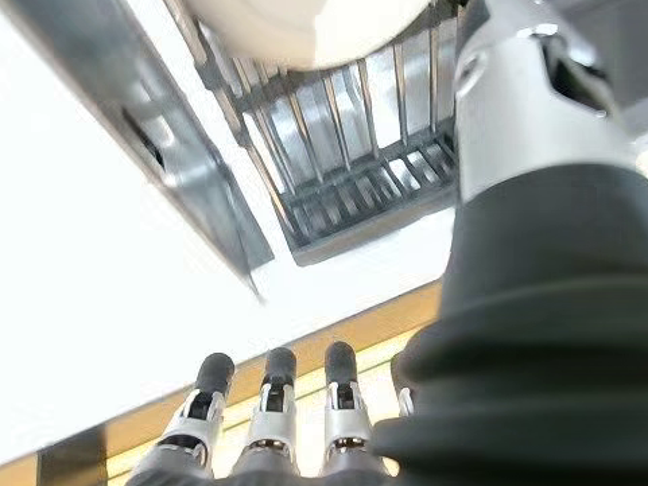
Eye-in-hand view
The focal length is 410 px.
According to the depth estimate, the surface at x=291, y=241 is 38.2 centimeters from the camera.
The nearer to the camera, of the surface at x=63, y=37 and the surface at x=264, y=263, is the surface at x=63, y=37.
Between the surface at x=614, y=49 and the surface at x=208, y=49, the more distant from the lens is the surface at x=614, y=49.
